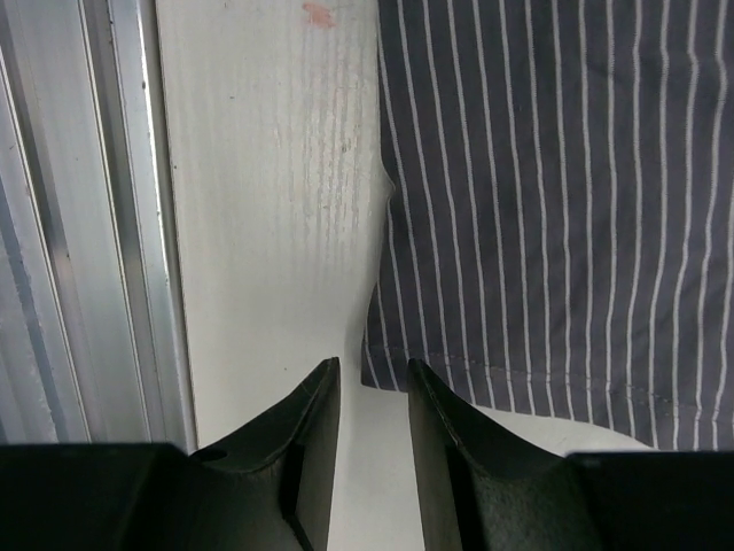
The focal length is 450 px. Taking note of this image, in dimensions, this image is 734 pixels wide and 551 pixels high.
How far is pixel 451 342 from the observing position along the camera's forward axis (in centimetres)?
15.9

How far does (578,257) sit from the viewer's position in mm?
140

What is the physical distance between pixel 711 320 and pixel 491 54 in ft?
0.354

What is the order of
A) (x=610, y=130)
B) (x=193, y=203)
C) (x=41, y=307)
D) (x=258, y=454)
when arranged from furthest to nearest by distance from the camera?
(x=41, y=307), (x=193, y=203), (x=610, y=130), (x=258, y=454)

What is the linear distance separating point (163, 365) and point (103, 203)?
0.066 meters

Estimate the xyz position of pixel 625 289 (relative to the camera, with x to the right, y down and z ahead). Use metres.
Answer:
(0.079, 0.002, 0.142)

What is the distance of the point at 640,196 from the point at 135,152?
0.514 feet

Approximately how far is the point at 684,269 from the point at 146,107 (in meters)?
0.174

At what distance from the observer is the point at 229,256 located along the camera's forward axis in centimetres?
15.8

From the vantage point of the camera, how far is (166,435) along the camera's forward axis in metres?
0.195

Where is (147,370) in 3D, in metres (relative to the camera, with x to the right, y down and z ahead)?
(-0.093, 0.035, 0.181)

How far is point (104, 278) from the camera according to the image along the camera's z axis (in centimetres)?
16.6

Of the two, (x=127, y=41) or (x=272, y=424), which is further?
(x=127, y=41)

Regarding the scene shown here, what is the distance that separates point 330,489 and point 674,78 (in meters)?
0.146

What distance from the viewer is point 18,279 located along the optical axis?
0.556 feet

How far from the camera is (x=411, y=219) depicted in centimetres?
14.3

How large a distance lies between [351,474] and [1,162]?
0.569 feet

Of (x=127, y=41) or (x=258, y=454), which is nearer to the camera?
(x=258, y=454)

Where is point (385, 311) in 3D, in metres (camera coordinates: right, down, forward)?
(0.003, 0.010, 0.157)

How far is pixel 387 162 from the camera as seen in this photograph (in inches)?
5.39

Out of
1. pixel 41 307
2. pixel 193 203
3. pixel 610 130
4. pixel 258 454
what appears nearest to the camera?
pixel 258 454

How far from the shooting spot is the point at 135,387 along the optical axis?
0.185 meters

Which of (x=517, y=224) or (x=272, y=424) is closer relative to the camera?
(x=272, y=424)
